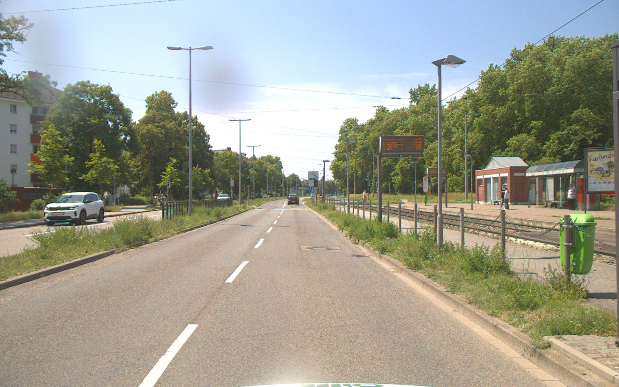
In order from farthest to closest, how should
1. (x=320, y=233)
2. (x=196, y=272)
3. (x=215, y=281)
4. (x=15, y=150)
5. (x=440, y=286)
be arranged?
(x=15, y=150)
(x=320, y=233)
(x=196, y=272)
(x=215, y=281)
(x=440, y=286)

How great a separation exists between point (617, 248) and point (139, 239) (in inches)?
518

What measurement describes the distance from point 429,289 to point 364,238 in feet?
24.2

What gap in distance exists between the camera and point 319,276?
33.1 feet

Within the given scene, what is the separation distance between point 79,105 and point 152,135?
20.5 m

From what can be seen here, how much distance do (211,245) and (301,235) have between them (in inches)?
206

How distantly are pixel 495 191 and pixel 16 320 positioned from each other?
48192 mm

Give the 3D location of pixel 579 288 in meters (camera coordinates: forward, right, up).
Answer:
(6.51, 3.31, -1.17)

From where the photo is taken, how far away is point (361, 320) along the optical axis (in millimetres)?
6482

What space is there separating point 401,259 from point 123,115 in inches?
2096

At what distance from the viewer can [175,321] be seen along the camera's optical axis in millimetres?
6248

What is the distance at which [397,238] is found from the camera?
1431 centimetres

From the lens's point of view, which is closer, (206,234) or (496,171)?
(206,234)

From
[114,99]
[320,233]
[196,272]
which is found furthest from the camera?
[114,99]

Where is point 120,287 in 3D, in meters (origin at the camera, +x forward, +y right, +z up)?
(8.49, -3.17, -1.51)

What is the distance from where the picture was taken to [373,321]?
6.41 metres

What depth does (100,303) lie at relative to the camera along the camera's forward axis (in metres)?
7.30

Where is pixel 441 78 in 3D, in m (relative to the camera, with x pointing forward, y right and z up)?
(10.97, 2.66, 2.25)

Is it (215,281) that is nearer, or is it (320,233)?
(215,281)

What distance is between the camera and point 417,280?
30.4 feet

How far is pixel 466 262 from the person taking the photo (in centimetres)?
893

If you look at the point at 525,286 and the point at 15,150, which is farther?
the point at 15,150

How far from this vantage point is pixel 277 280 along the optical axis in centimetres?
966
